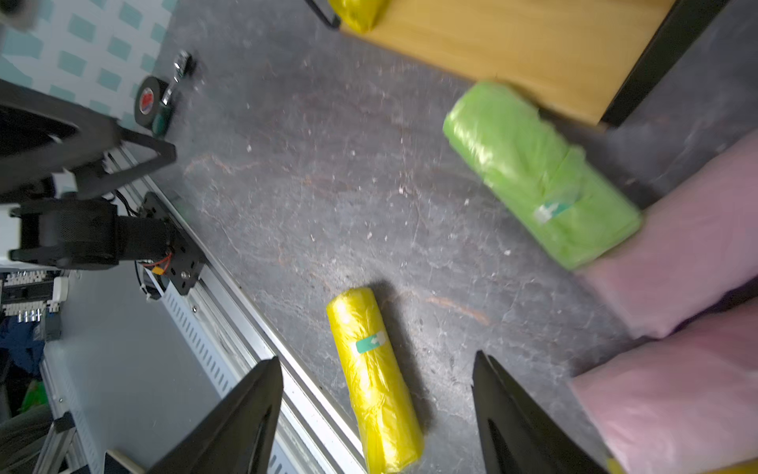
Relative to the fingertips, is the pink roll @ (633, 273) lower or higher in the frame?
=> higher
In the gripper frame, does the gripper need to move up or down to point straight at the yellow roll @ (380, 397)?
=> down
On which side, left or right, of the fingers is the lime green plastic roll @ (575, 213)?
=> right
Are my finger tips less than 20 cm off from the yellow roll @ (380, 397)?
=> yes
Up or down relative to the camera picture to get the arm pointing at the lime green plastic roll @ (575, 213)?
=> up
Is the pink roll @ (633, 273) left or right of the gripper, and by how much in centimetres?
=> right: 15.3 cm
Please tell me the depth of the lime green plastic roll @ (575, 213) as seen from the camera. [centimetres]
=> 17.1 cm
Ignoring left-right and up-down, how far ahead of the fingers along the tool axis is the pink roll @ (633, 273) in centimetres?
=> 6.8 cm
